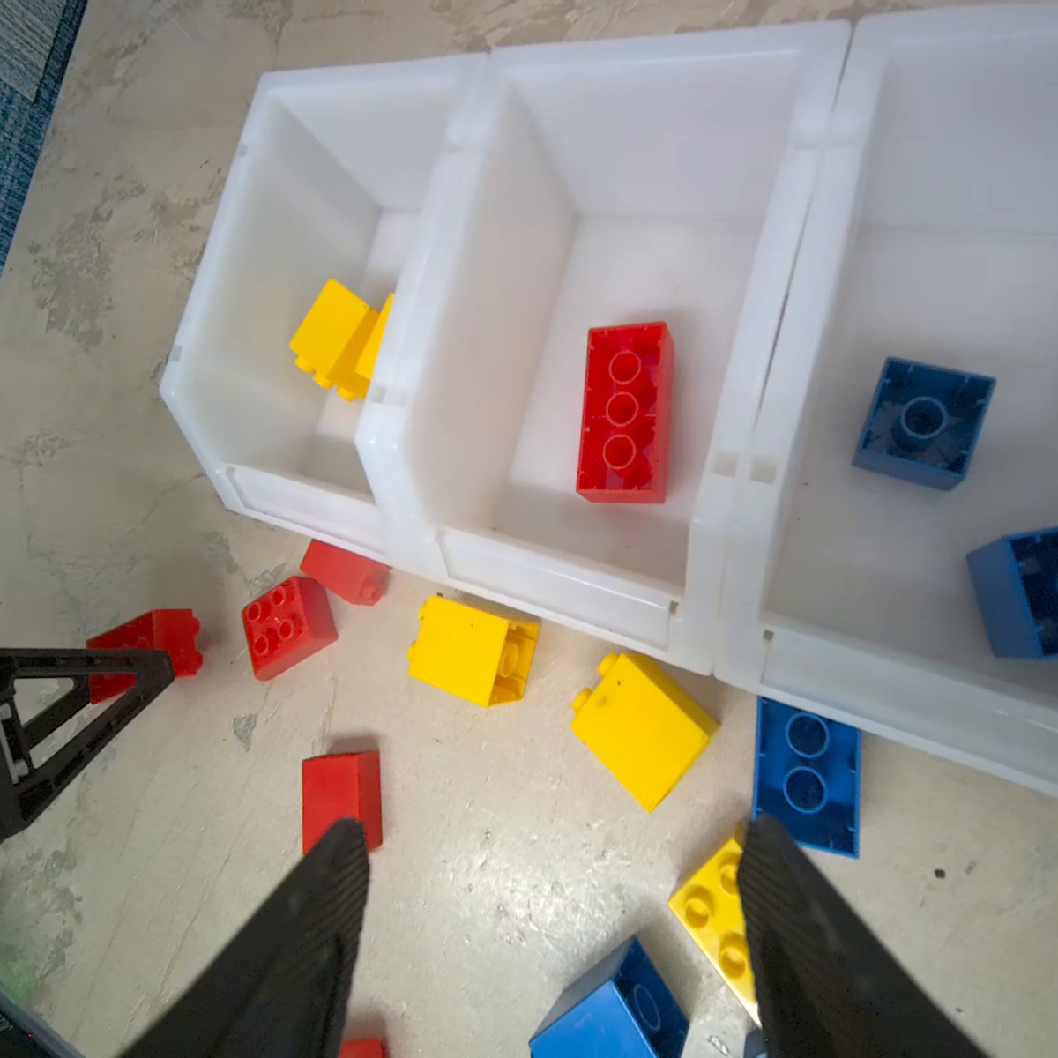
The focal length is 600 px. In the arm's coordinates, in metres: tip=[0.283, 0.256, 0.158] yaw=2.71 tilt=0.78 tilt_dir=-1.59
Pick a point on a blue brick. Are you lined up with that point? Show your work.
Blue brick: at (807, 791)
Where the gripper would land if lowered straight down: (683, 770)
Offset right in the image ≈ 0.038 m
Offset up in the image ≈ -0.006 m
Image right, in the arm's axes = (cos(yaw), sin(yaw)) = (cos(2.71), sin(2.71)) = (-0.908, 0.418)
Image up, in the arm's axes = (-sin(yaw), cos(yaw)) = (-0.418, -0.908)
Move = offset right · image right + offset up · image up = 0.038 · (-0.908, 0.418) + (-0.006) · (-0.418, -0.908) = (-0.032, 0.021) m
New position = tip + move = (0.283, 0.256) + (-0.032, 0.021) = (0.251, 0.277) m
Length of the move = √((-0.032)² + 0.021²) = 0.038 m
Lined up (within 0.02 m)? 0.038 ≥ 0.02, so no
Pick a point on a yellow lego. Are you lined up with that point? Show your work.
Yellow lego: at (643, 725)
Where the gripper would land if lowered straight down: (683, 770)
Offset right in the image ≈ -0.013 m
Offset up in the image ≈ 0.013 m
Image right, in the arm's axes = (cos(yaw), sin(yaw)) = (cos(2.71), sin(2.71)) = (-0.908, 0.418)
Image up, in the arm's axes = (-sin(yaw), cos(yaw)) = (-0.418, -0.908)
Move = offset right · image right + offset up · image up = -0.013 · (-0.908, 0.418) + 0.013 · (-0.418, -0.908) = (0.006, -0.017) m
New position = tip + move = (0.283, 0.256) + (0.006, -0.017) = (0.289, 0.239) m
Length of the move = √(0.006² + (-0.017)²) = 0.018 m
Lined up (within 0.02 m)? 0.018 < 0.02, so yes
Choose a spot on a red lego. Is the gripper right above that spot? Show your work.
Red lego: at (619, 468)
Where the gripper would land if lowered straight down: (683, 770)
Offset right in the image ≈ -0.020 m
Offset up in the image ≈ 0.100 m
Image right, in the arm's axes = (cos(yaw), sin(yaw)) = (cos(2.71), sin(2.71)) = (-0.908, 0.418)
Image up, in the arm's axes = (-sin(yaw), cos(yaw)) = (-0.418, -0.908)
Move = offset right · image right + offset up · image up = -0.020 · (-0.908, 0.418) + 0.100 · (-0.418, -0.908) = (-0.024, -0.099) m
New position = tip + move = (0.283, 0.256) + (-0.024, -0.099) = (0.259, 0.157) m
Length of the move = √((-0.024)² + (-0.099)²) = 0.102 m
Lined up (within 0.02 m)? 0.102 ≥ 0.02, so no
